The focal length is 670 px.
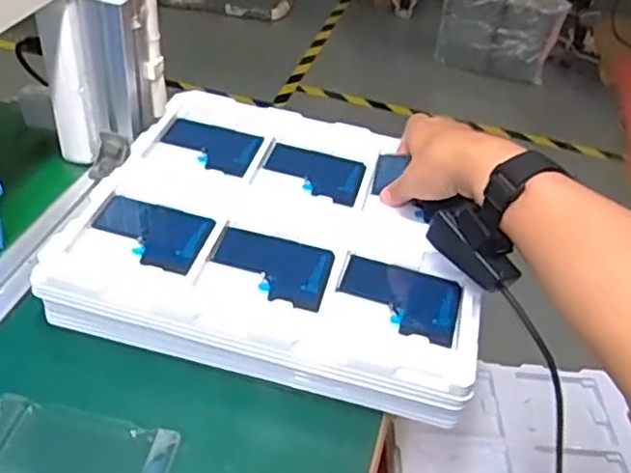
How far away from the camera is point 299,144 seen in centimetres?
64.2

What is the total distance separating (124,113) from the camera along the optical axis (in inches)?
24.85

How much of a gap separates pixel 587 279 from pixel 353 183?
252 millimetres

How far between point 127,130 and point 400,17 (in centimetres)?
229.6

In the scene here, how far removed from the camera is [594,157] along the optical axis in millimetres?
2152

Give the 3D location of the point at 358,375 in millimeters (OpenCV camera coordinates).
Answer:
(29, 93, 446)

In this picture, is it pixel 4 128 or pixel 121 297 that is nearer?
pixel 121 297

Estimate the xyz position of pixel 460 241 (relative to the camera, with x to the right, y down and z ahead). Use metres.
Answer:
(0.104, 0.004, 0.480)

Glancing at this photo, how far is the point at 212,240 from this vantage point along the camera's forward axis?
1.717ft

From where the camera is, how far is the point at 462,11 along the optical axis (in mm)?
2366

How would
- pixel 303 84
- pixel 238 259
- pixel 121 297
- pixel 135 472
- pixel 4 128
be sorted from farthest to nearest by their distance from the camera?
pixel 303 84 > pixel 4 128 > pixel 238 259 > pixel 121 297 > pixel 135 472

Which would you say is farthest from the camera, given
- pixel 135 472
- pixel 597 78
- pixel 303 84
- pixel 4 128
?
pixel 597 78

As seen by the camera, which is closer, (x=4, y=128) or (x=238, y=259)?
(x=238, y=259)

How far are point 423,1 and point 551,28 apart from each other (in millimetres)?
646

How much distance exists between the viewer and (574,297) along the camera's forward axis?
400 mm

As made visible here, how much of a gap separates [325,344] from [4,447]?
0.706 ft

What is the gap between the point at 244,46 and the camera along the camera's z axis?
8.470 feet

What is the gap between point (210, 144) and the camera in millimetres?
625

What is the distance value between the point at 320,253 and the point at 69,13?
0.295 meters

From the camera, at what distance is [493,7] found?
90.55 inches

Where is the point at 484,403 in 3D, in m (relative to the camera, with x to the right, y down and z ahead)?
(0.197, 0.194, 0.777)

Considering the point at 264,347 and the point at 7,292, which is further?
the point at 7,292

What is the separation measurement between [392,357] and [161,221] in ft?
0.696
